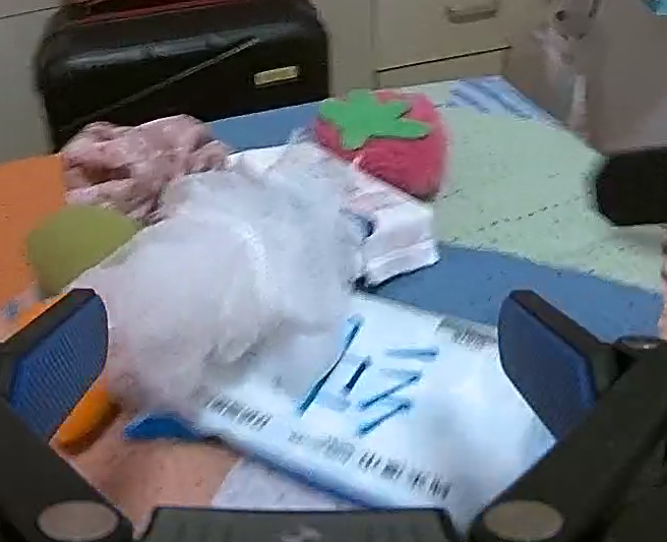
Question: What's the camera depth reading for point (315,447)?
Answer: The depth of point (315,447) is 21.7 centimeters.

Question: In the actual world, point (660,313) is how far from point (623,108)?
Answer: The segment joining point (660,313) and point (623,108) has a length of 94.5 centimeters.

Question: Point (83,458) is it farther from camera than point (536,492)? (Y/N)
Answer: Y

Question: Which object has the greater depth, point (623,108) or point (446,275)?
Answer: Of point (623,108) and point (446,275), the camera is farther from point (623,108).

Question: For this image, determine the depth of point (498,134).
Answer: Point (498,134) appears at a camera distance of 39.0 centimeters.

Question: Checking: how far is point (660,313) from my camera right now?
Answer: The distance from the camera to point (660,313) is 28.0 centimeters.

